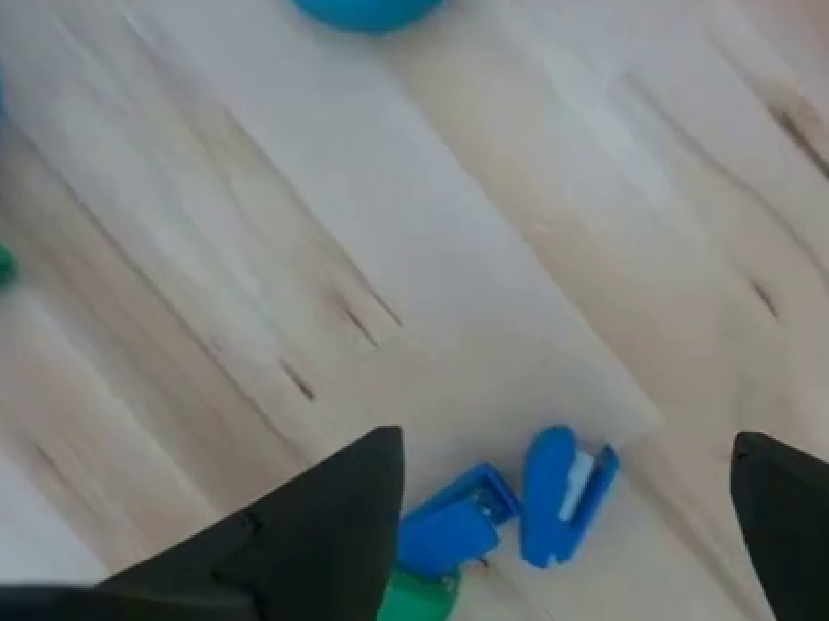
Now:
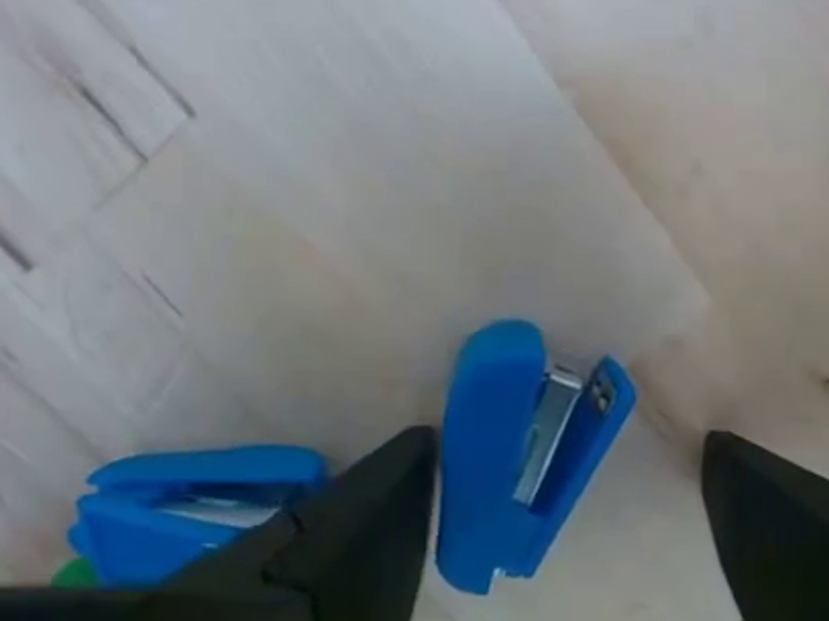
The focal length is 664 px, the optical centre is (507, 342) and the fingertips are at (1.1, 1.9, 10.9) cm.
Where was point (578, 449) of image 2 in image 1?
[592, 492]
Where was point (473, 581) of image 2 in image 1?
[539, 560]
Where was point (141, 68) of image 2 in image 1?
[379, 304]
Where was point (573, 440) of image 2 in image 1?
[590, 488]
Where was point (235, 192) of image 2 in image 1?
[422, 363]
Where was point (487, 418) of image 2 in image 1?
[547, 473]
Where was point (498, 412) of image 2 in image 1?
[552, 470]
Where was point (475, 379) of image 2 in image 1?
[540, 454]
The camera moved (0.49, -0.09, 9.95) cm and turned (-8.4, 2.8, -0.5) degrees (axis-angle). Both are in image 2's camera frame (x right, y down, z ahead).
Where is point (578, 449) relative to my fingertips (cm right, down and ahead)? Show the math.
Same point in image 1: (592, 492)
Lens distortion: small
Corrected for the turn = (592, 492) rotated by (8.4, -2.8, 0.5) degrees = (557, 392)
Parallax in y = 392 − 449 = -57 px
Pixels from centre = 392 − 342 = 50 px
Depth = (focal length × move down − pixels from centre × move ahead) / parallax = (664 × (-0.09) − 50 × 9.95) / (-57) = (-59.76 − 497.5) / (-57) = -557.26 / (-57) = 9.8 cm
Right of the camera = (x − centre x) × depth / focal length = (578 − 507) × 9.8 / 664 = 1.0 cm
Down from the camera = (y − centre y) × depth / focal length = (449 − 342) × 9.8 / 664 = 1.6 cm
Offset = (right, down, depth) − fingertips = (1.0, 1.6, 9.8) − (1.1, 1.9, 10.9) = (-0.1, -0.3, -1.1) cm
Is that point where the fingertips would close? yes
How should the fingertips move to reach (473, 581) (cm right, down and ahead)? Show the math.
Same point in image 1: (539, 560)
Lens distortion: small
Corrected for the turn = (539, 560) rotated by (8.4, -2.8, 0.5) degrees = (504, 456)
Parallax in y = 456 − 581 = -125 px
Pixels from centre = 456 − 342 = 114 px
Depth = (focal length × move down − pixels from centre × move ahead) / parallax = (664 × (-0.09) − 114 × 9.95) / (-125) = (-59.76 − 1134.3) / (-125) = -1194.06 / (-125) = 9.6 cm
Right of the camera = (x − centre x) × depth / focal length = (473 − 507) × 9.6 / 664 = -0.5 cm
Down from the camera = (y − centre y) × depth / focal length = (581 − 342) × 9.6 / 664 = 3.5 cm
Offset = (right, down, depth) − fingertips = (-0.5, 3.5, 9.6) − (1.1, 1.9, 10.9) = (-1.6, 1.6, -1.3) cm
Is that point where the fingertips would close? maybe
